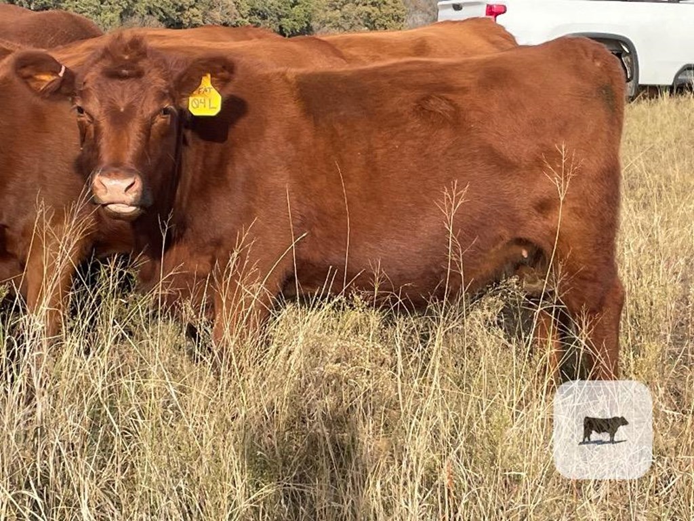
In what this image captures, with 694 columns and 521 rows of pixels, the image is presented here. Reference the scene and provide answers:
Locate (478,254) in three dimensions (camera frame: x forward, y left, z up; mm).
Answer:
(4348, -631, 28)

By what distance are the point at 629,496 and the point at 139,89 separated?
2748 millimetres

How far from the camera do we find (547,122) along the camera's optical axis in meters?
4.26

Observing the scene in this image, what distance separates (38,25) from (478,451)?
6.48 metres

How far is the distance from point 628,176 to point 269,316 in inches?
207

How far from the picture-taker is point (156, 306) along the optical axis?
4.60 m

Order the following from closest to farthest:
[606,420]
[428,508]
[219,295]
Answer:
[428,508], [606,420], [219,295]

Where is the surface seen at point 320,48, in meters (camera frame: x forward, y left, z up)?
(6.86, 0.20, 1.61)

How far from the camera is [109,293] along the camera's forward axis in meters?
4.55

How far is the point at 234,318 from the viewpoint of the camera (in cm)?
427

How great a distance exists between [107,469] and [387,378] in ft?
4.13

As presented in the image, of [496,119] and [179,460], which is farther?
[496,119]

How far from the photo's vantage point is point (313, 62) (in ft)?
20.8

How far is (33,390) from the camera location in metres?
3.68

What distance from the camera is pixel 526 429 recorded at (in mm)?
3225

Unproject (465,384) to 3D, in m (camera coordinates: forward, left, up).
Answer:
(3.82, -0.50, -0.52)

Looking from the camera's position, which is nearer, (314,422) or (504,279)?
(314,422)

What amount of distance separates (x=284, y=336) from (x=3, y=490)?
1.60 metres

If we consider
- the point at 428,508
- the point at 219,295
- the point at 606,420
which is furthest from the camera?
the point at 219,295

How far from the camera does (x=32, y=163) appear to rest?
470 centimetres

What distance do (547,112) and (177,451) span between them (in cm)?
234

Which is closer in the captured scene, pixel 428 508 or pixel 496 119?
pixel 428 508

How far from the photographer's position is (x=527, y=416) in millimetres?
3355
